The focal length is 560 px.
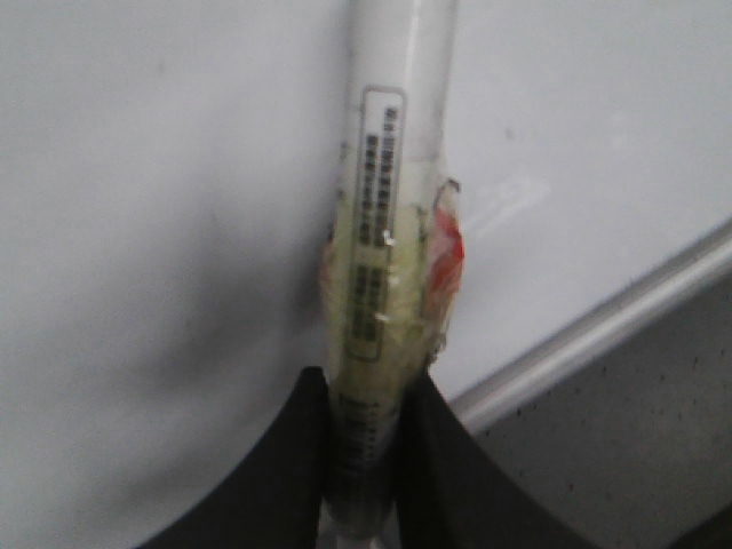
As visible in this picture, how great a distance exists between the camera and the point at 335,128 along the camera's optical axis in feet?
0.383

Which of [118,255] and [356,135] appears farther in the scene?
[118,255]

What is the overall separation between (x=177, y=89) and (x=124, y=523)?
13.4cm

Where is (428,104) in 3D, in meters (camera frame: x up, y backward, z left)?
(0.021, -0.082, -0.009)

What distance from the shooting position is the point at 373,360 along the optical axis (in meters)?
0.093

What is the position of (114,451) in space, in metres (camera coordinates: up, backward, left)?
(-0.053, -0.152, 0.067)

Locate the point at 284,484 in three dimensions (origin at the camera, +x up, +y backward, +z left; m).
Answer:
(-0.030, -0.074, 0.011)

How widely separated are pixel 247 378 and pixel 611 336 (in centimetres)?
11.3

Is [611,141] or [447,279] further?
[611,141]

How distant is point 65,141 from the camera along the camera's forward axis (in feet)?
0.341

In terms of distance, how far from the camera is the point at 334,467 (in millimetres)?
101

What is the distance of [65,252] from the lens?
116mm

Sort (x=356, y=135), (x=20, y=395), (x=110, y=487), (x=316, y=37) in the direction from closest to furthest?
(x=356, y=135)
(x=316, y=37)
(x=20, y=395)
(x=110, y=487)

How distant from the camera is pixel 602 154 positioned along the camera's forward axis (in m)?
0.143

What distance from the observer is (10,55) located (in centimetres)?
9.4

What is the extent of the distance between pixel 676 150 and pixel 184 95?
4.85 inches

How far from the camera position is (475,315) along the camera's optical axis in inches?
6.41

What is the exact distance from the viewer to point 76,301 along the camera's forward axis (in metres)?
0.123

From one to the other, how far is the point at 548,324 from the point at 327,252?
0.106 m

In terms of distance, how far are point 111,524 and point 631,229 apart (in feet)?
0.571

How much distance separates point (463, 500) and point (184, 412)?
100 millimetres

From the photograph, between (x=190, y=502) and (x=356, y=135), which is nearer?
(x=356, y=135)

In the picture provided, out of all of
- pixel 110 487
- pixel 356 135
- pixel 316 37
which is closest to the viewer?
pixel 356 135
